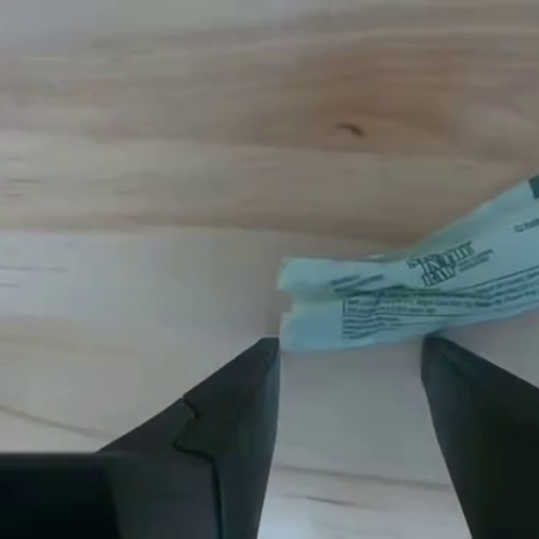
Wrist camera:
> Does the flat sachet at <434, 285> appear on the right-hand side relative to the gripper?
yes
